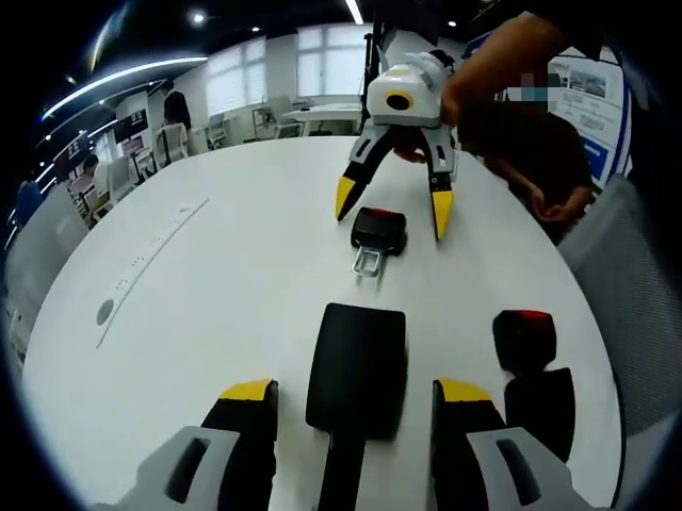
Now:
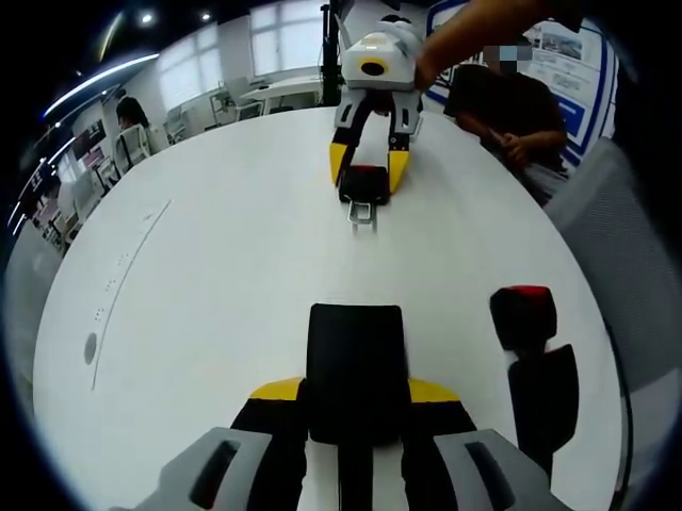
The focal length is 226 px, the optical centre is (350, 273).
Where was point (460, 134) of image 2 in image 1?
[485, 174]
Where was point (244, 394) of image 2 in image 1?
[249, 374]
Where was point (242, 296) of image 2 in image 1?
[265, 290]
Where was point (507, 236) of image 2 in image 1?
[517, 269]
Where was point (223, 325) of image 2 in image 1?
[242, 312]
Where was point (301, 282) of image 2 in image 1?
[321, 286]
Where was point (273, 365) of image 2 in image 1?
[282, 353]
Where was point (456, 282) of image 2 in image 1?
[463, 304]
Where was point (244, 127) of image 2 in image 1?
[281, 145]
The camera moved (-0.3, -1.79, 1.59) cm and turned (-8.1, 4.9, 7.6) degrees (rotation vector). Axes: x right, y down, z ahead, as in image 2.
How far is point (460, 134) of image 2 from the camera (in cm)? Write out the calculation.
Match in image 1: (485, 174)
Lens distortion: too large to triangulate
Depth: about 39.1 cm
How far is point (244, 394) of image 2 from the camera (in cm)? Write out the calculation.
Match in image 1: (249, 374)
Lens distortion: too large to triangulate
Depth: about 11.6 cm
